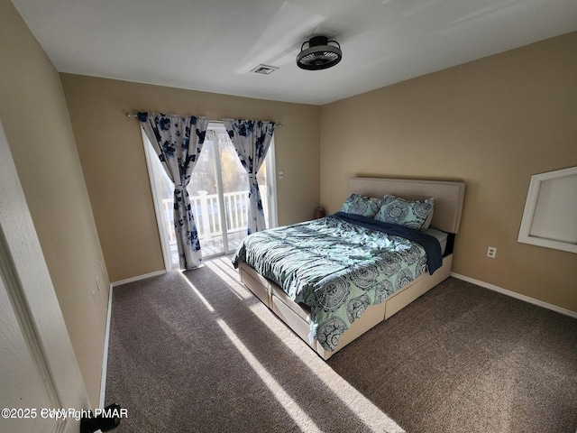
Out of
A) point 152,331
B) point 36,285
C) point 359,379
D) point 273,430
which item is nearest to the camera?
point 36,285

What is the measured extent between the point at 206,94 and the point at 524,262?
414 cm

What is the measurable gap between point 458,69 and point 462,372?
2.90 m

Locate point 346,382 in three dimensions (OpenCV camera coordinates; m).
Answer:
(0.40, 1.15, 1.65)

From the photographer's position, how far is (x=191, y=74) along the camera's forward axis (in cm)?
258

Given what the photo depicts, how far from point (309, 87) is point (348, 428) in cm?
349

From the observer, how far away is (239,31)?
1.77 metres

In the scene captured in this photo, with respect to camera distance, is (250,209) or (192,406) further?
(250,209)

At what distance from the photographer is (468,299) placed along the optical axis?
8.23 ft

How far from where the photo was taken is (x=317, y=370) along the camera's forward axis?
1.75 metres

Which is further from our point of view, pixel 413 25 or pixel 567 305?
pixel 567 305

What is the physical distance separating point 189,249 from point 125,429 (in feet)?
6.91

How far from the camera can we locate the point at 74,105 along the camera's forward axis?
2475 mm

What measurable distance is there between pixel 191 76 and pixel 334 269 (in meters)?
2.54

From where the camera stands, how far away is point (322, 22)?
1698 mm

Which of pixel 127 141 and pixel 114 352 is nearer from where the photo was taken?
pixel 114 352

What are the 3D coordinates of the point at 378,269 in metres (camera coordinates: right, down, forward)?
(0.77, 0.45, 2.04)

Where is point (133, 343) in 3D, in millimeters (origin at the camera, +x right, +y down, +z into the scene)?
(-1337, 1095, 2061)

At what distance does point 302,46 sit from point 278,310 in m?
2.35

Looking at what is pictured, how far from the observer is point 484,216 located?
2.63 meters

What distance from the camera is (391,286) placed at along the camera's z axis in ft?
6.93

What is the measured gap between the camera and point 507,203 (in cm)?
245

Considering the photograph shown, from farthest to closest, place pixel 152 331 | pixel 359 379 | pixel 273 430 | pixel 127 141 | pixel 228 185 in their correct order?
pixel 228 185
pixel 127 141
pixel 152 331
pixel 359 379
pixel 273 430
